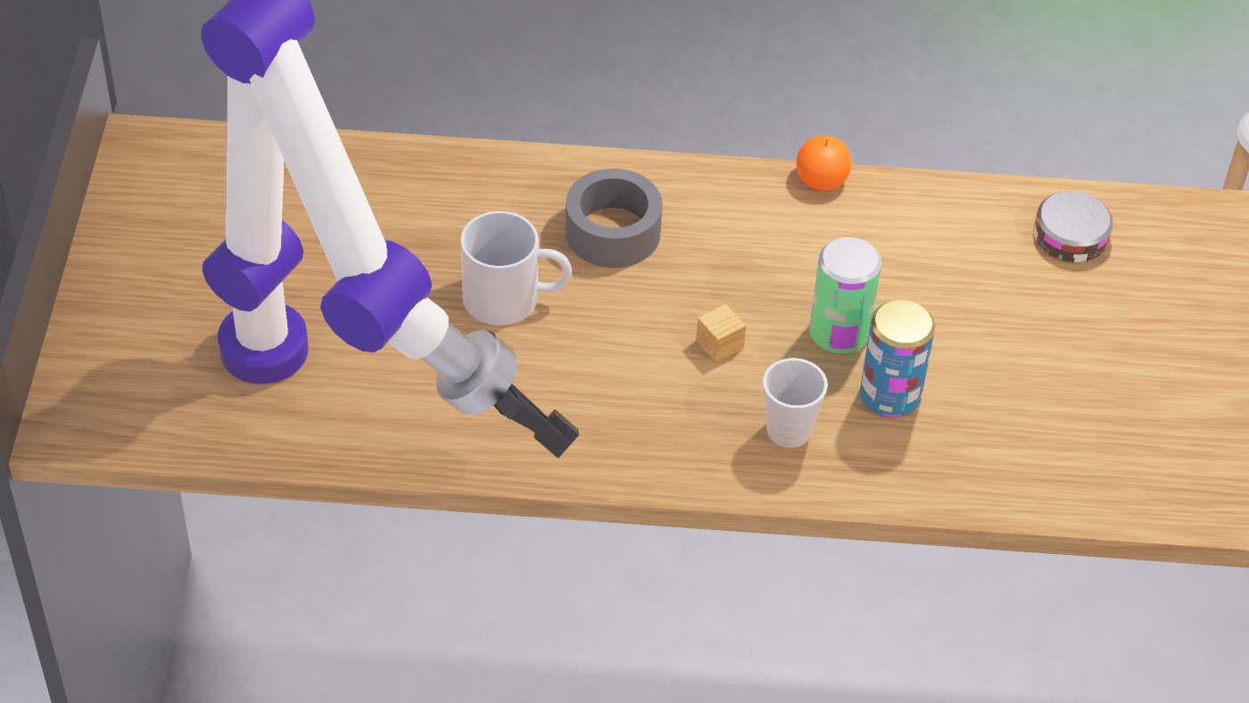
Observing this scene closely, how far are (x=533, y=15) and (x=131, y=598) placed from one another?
1544 millimetres

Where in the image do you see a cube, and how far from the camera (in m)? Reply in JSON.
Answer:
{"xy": [721, 333], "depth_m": 2.618}

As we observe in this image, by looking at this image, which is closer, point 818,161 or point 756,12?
point 818,161

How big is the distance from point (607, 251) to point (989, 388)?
44.2cm

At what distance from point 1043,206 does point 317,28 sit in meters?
1.868

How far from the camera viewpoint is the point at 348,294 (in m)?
2.221

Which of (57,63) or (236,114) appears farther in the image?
(57,63)

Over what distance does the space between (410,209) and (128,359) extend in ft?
1.206

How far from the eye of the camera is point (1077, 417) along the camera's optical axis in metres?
2.606

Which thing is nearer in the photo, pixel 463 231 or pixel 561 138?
pixel 463 231

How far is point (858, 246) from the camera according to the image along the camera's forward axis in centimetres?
258.9

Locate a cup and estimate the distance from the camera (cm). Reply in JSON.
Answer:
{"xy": [792, 401], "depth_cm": 258.1}

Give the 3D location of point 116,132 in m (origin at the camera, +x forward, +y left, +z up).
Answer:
(2.836, 0.587, 0.253)

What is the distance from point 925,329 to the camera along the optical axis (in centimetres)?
251.8

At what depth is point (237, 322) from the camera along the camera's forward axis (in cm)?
256.6

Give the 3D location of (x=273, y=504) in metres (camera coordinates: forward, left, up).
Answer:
(3.616, 0.517, -0.225)

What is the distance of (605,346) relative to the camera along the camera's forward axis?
265.0 centimetres

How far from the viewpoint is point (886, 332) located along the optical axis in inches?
98.96

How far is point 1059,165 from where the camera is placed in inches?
162.17
